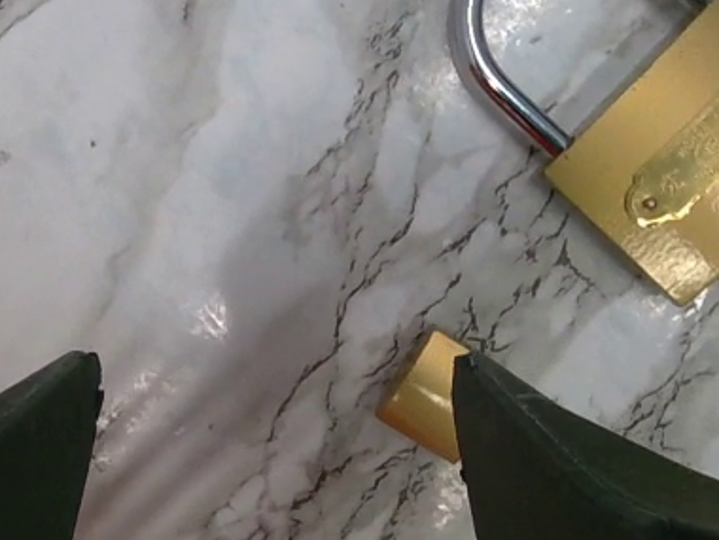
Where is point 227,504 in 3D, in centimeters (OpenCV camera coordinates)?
(-4.0, 7.1, 22.1)

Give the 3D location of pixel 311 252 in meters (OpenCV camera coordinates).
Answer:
(-0.014, -0.005, 0.210)

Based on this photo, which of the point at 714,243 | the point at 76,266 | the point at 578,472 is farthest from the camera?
the point at 76,266

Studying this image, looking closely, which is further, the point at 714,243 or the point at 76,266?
the point at 76,266

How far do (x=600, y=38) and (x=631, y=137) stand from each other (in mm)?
31

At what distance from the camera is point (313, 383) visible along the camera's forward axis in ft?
0.704

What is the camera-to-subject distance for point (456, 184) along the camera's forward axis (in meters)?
0.206

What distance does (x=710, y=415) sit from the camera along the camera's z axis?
8.32 inches

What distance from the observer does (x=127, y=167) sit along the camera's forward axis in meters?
0.208

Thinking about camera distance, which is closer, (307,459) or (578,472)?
(578,472)

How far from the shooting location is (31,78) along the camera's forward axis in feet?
0.676

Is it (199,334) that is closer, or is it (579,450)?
(579,450)

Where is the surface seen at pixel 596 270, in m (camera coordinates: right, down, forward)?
(0.064, 0.000, 0.207)

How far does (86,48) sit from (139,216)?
1.96 inches

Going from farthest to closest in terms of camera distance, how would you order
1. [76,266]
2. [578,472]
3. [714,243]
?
[76,266] > [714,243] > [578,472]

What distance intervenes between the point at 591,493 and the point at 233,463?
0.155 m

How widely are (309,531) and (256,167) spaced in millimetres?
109

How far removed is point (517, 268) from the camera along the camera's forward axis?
20.8cm

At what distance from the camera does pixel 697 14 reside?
18.3cm

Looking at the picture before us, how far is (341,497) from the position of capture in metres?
0.219

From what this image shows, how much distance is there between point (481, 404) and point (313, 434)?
98 millimetres

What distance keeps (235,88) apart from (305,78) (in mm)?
20

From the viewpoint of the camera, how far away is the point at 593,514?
79 mm
